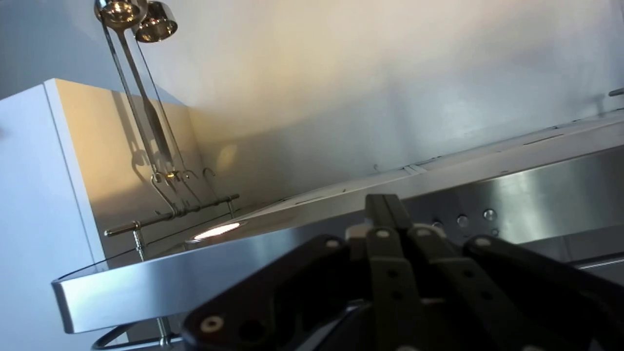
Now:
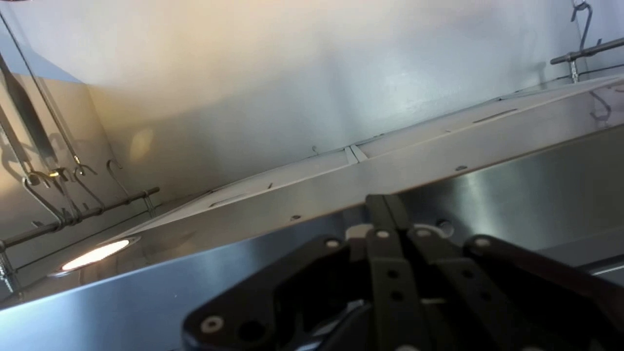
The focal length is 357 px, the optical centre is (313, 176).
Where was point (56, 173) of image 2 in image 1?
[172, 175]
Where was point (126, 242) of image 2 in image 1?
[238, 224]
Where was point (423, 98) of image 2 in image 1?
[479, 125]
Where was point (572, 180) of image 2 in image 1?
[589, 182]
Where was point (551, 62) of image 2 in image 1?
[609, 94]
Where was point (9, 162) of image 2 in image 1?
[136, 165]
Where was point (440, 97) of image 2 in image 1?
[496, 124]
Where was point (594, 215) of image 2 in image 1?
[608, 210]
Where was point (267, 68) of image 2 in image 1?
[337, 96]
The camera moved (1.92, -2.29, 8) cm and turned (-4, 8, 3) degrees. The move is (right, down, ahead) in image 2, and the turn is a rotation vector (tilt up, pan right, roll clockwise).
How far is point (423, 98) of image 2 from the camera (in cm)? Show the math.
Same point in image 1: (479, 125)
Lens distortion: small
Corrected for the turn = (479, 125) rotated by (4, -8, -3) degrees = (420, 96)
Disparity in x = 420 - 423 = -3 px, too small to triangulate
Depth by eye ≈ 64.7 cm
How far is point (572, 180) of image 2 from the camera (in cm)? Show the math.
Same point in image 1: (589, 182)
Lens distortion: small
Corrected for the turn = (589, 182) rotated by (4, -8, -3) degrees = (517, 146)
Disparity in x = 517 - 572 = -55 px
Pixels from centre = 517 - 313 = 204 px
Depth = (focal length * move right - pixels from centre * move ahead) / disparity = (357 * 1.92 - 204 * 8) / (-55) = (685.44 - 1632) / (-55) = -946.56 / (-55) = 17.2 cm
